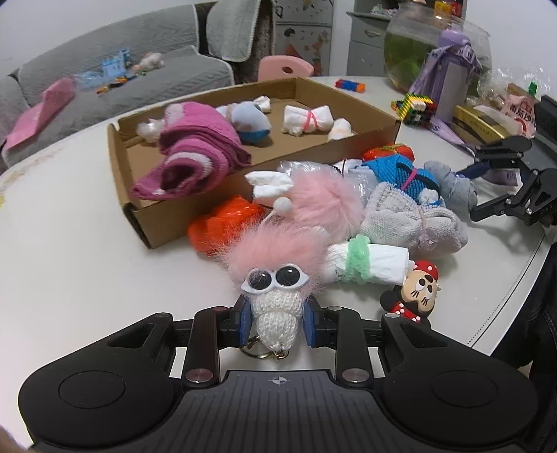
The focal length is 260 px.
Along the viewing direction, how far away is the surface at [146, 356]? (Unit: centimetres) The depth is 6.2 centimetres.
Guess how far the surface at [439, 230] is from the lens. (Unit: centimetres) Close to 16.6 centimetres.
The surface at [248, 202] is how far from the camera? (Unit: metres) Maybe 0.193 metres.
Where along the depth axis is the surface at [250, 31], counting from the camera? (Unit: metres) Depth: 0.933 metres.
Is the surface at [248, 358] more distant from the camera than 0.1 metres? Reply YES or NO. YES
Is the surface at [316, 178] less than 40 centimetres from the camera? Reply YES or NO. YES
